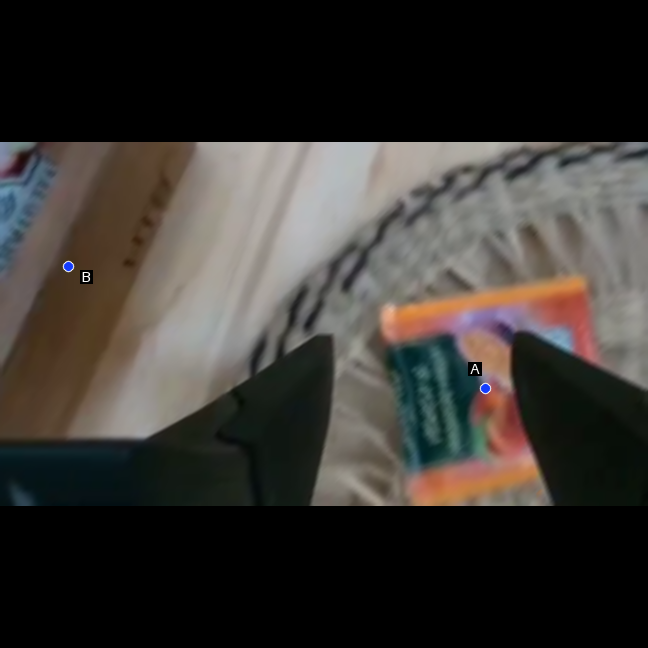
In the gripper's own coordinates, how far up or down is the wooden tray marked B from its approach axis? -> up: 1.8 cm
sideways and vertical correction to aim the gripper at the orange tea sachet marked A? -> right: 2.4 cm; down: 3.2 cm
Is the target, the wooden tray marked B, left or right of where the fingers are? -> left
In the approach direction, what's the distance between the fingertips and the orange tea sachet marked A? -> approximately 3.4 cm
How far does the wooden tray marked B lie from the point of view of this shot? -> approximately 11.7 cm
